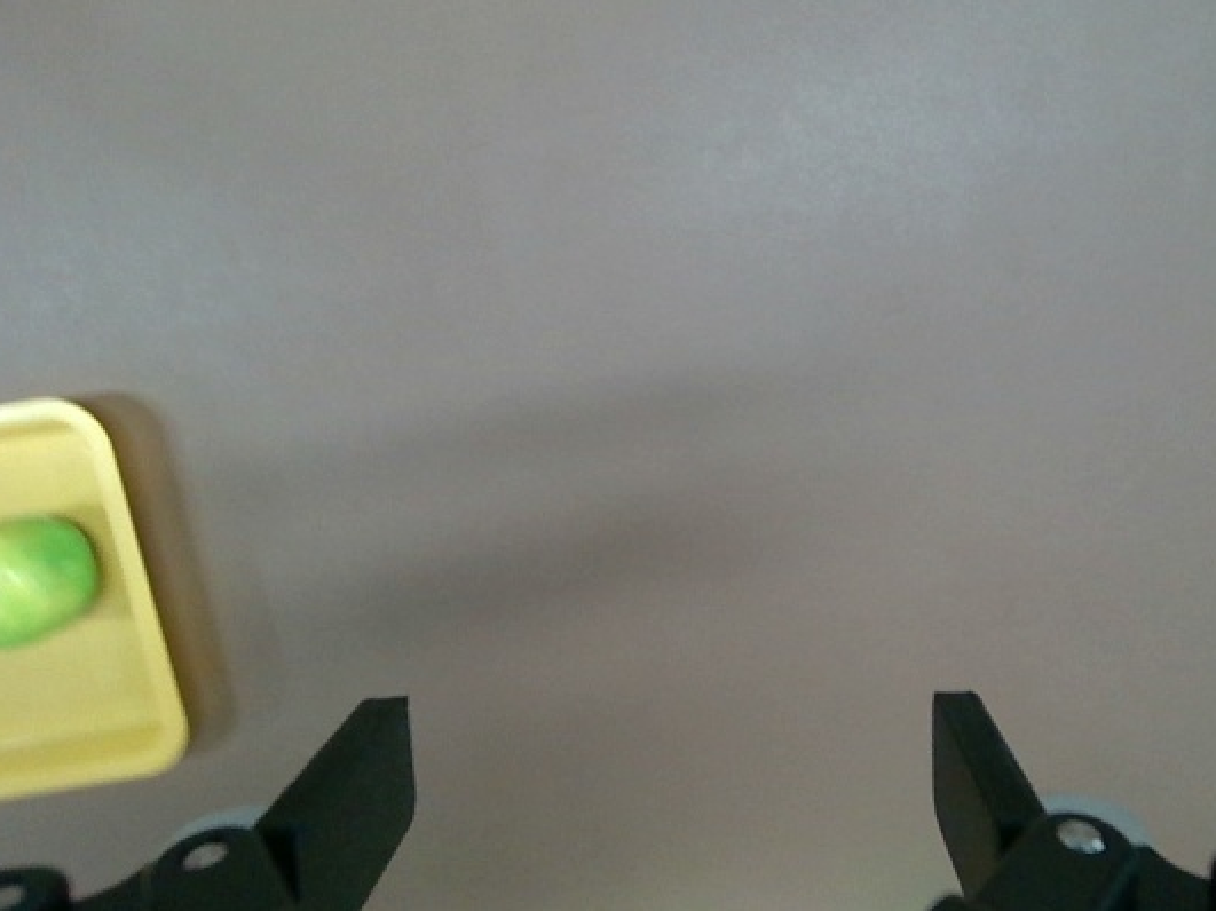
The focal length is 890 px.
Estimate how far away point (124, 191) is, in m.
0.57
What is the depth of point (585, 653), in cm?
61.8
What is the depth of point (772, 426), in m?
0.59
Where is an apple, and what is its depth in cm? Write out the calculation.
Position in the image: (37, 582)
Edges: (48, 518), (48, 635)
Size in pixels = 635 - 518 = 117 px
True size ~ 7.4 cm
Distance from the camera = focal length * true size / size in pixels = 890 * 7.4 / 117 = 56.3 cm
